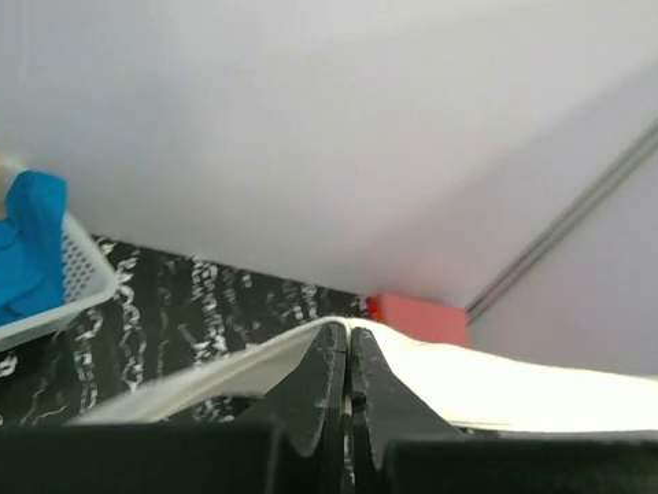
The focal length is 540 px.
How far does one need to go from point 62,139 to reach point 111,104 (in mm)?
88

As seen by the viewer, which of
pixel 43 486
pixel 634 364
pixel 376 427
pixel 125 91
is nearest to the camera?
pixel 43 486

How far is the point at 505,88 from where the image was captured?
2.748ft

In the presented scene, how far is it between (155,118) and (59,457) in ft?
2.54

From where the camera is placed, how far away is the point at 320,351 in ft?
0.38

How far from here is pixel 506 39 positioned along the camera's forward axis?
774 millimetres

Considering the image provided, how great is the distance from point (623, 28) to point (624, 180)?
1.029 ft

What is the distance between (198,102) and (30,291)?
33.0cm

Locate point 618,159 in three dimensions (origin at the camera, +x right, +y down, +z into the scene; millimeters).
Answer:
(559, -168, 1003)

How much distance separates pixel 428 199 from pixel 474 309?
384mm

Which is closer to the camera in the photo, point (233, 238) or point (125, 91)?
point (125, 91)

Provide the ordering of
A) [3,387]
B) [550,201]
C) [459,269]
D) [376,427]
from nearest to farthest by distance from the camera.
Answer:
[376,427] < [3,387] < [550,201] < [459,269]

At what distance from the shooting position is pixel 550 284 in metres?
1.09

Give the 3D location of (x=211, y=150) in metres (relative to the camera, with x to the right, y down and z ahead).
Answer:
(-0.172, -0.142, 0.806)

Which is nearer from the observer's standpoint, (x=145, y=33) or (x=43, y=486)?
(x=43, y=486)

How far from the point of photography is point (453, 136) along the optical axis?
0.88m

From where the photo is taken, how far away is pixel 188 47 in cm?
68.9

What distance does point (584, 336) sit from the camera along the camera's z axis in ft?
3.28

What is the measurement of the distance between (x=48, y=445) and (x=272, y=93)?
763mm

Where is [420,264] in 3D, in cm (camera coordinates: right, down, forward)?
(19.1, 3.6, 110.7)

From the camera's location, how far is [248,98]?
2.482 ft

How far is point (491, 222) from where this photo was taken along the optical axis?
1.06 metres
